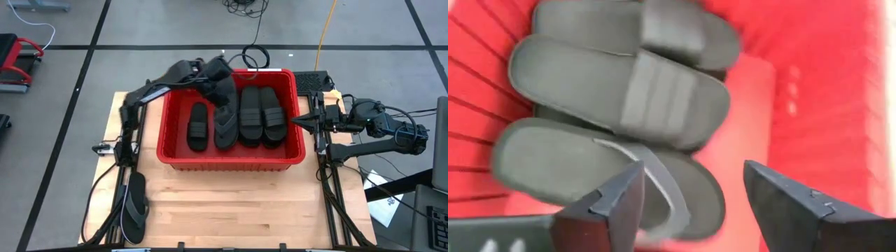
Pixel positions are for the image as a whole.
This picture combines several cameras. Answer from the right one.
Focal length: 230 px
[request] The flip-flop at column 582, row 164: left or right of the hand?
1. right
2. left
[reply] 2
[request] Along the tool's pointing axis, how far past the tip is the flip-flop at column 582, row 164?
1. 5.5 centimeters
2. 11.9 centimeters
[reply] 2
